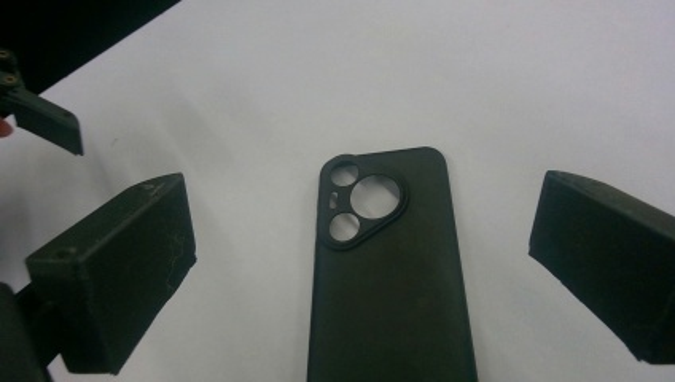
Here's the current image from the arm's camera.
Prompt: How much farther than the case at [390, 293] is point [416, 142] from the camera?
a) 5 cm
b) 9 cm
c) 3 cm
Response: a) 5 cm

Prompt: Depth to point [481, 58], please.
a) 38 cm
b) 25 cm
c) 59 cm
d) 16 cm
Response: b) 25 cm

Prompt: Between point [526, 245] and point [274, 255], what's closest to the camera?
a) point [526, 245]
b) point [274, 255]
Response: a) point [526, 245]

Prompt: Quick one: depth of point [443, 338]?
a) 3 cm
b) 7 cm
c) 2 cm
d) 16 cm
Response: d) 16 cm

